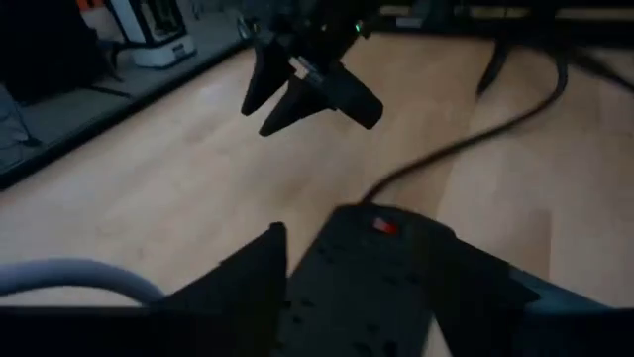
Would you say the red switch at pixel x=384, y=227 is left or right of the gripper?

Hmm, right.

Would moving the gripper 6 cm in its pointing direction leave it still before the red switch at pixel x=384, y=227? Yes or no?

yes

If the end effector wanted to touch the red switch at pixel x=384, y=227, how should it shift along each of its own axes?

The gripper should go 4.2 cm to the right, 6.8 cm down and 13.5 cm forward.

